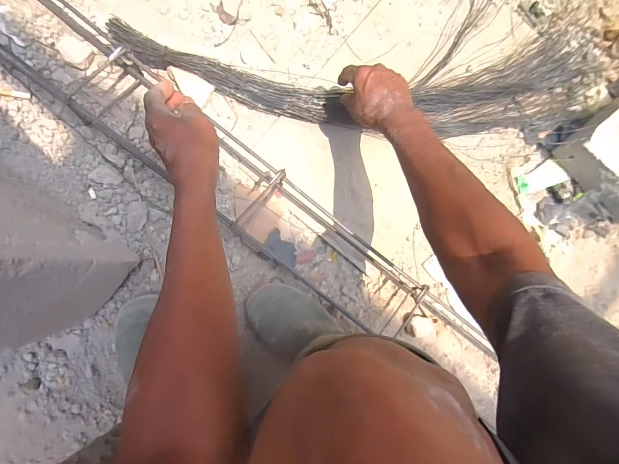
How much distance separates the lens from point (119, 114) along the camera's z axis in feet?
1.790

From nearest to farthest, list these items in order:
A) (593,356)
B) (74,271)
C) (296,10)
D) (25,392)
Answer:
(593,356) < (74,271) < (25,392) < (296,10)

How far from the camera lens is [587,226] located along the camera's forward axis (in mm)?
646

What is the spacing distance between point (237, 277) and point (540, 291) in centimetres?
43.0

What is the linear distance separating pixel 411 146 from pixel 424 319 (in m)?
0.344

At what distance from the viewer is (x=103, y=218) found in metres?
0.509

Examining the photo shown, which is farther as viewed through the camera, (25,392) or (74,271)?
(25,392)

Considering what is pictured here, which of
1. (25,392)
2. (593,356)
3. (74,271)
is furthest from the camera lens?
(25,392)

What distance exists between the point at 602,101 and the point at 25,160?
1014mm

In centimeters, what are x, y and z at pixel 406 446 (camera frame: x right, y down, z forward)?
(3.1, 6.8, 10.4)

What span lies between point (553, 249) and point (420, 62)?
43.9cm

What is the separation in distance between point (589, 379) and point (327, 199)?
0.460 metres

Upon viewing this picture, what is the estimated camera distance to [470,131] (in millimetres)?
645

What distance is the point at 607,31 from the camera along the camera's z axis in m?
0.700

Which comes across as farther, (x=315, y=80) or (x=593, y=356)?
(x=315, y=80)

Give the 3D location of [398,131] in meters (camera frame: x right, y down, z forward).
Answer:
(0.113, -0.129, 0.432)

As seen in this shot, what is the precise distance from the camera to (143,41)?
1.644 feet

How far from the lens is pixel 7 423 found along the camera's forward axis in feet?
1.542

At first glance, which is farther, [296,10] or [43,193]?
[296,10]

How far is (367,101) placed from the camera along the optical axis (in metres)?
0.466

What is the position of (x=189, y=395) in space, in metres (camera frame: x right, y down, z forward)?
(-0.084, 0.115, 0.231)

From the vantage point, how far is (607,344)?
21.1 cm
